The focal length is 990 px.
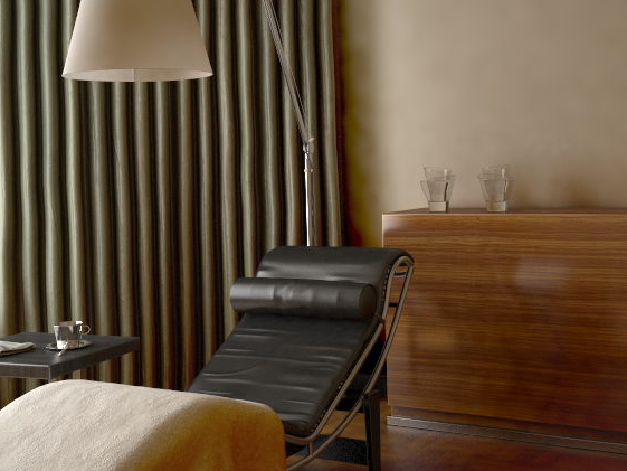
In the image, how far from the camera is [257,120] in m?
4.56

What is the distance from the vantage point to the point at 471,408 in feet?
13.3

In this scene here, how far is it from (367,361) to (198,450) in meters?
2.25

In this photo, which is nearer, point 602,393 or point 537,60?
point 602,393

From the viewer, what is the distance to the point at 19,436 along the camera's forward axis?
268 centimetres

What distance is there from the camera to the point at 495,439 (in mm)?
4007

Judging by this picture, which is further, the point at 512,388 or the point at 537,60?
the point at 537,60

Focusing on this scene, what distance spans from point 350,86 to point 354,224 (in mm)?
666

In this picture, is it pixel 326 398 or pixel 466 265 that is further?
pixel 466 265

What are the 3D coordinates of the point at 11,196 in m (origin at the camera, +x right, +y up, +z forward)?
(-1.29, 0.17, 4.29)

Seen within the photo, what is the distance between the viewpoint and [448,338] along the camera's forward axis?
408 cm

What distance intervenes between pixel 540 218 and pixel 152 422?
1.86 meters

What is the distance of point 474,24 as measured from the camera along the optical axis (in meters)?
4.36

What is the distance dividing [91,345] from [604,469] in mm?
1865

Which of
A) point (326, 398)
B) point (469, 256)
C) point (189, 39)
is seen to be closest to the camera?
point (189, 39)

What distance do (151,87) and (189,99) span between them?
0.60ft

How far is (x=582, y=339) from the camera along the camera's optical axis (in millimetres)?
3775

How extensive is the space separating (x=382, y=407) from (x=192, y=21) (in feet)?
7.40

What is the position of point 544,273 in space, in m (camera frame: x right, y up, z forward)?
(0.90, -0.15, 3.83)

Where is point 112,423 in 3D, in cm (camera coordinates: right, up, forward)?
(-52, -48, 263)

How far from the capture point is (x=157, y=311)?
179 inches

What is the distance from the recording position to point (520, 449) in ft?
12.7

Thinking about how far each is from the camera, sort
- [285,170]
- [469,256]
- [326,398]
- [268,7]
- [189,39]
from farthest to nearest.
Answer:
[285,170] → [469,256] → [268,7] → [326,398] → [189,39]
